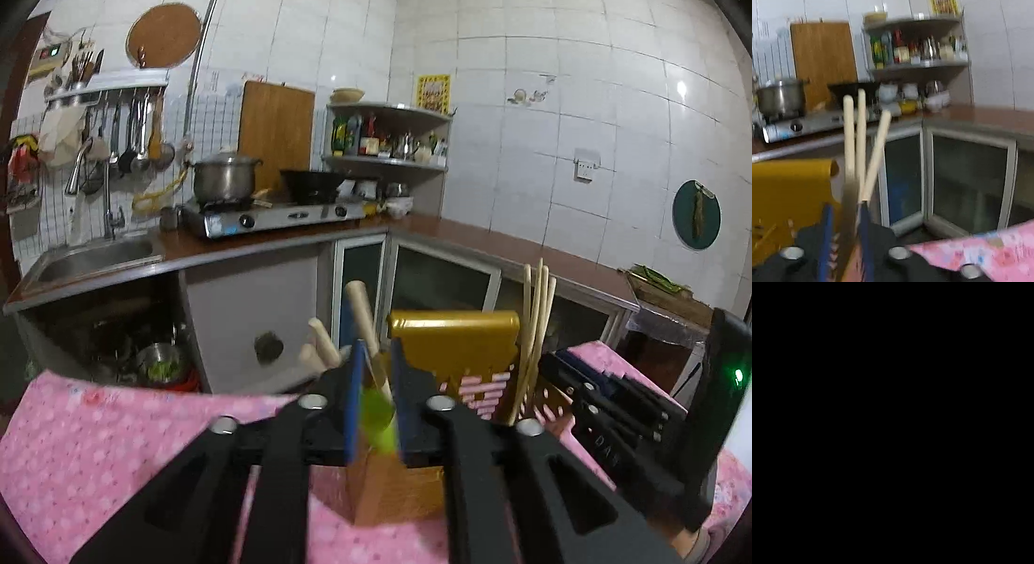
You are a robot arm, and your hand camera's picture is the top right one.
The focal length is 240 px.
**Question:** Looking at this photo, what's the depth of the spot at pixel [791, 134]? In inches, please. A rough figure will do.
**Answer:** 36 in

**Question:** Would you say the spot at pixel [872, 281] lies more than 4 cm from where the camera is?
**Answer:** yes

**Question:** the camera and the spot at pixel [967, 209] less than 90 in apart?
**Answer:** yes

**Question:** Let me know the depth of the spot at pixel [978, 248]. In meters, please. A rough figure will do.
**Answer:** 0.27 m

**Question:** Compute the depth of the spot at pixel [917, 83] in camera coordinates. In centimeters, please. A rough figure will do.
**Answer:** 180 cm

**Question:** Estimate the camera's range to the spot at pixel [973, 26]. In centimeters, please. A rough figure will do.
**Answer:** 145 cm

